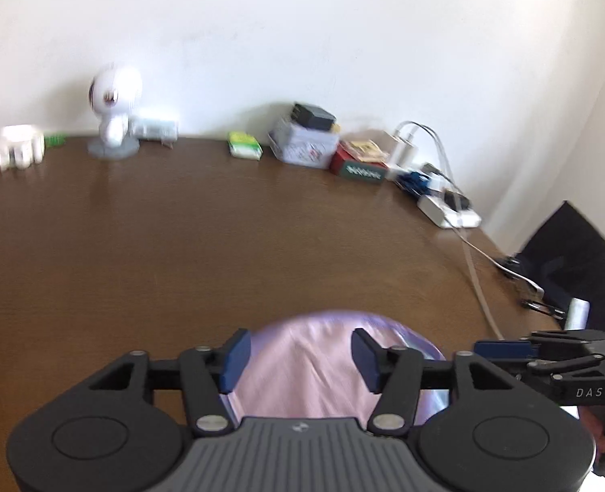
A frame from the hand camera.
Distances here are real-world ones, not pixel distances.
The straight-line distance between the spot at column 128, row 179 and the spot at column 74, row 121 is 21.0 cm.
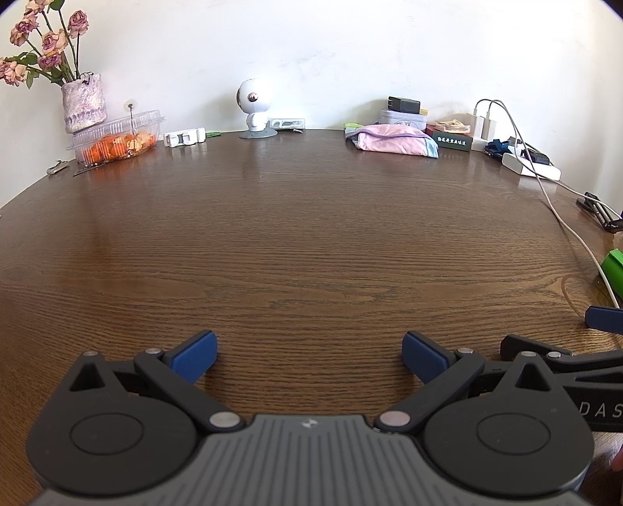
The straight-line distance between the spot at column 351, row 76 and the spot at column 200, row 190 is 48.0 cm.
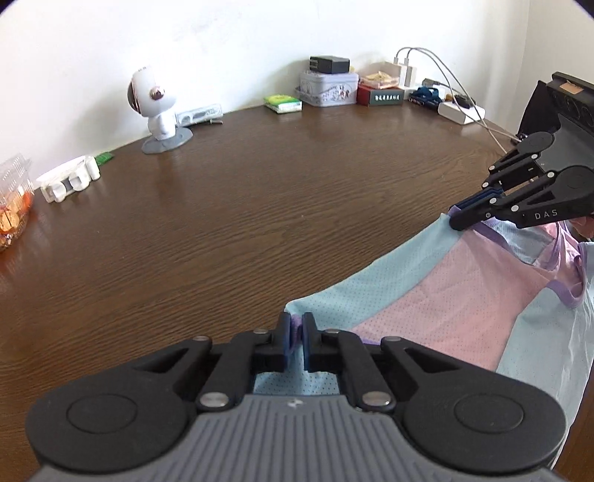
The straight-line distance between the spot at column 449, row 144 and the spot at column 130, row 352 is 50.5 cm.
